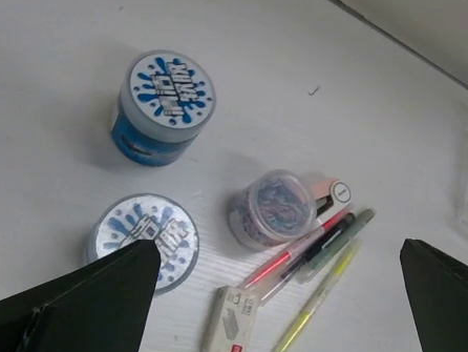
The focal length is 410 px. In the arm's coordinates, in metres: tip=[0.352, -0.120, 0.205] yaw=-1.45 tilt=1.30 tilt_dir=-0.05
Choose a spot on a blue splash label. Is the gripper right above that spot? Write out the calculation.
Blue splash label: at (171, 87)
Going straight down, the gripper lands at: (151, 306)
Error right in the image ≈ -0.019 m, after correcting for the viewing angle (in raw pixels, the point is right of the landing spot)
Error up in the image ≈ 0.140 m
Image right, in the arm's axes = (cos(yaw), sin(yaw)) = (cos(-1.45), sin(-1.45)) = (0.121, -0.993)
Image up, in the arm's axes = (-sin(yaw), cos(yaw)) = (0.993, 0.121)
Move = error right × image right + error up × image up = -0.019 × (0.121, -0.993) + 0.140 × (0.993, 0.121) = (0.137, 0.036) m
Goal = tip + move = (0.352, -0.120) + (0.137, 0.036) = (0.489, -0.084) m
Distance to move = √(0.137² + 0.036²) = 0.142 m
Lined up (within 0.02 m)? 0.142 ≥ 0.02, so no
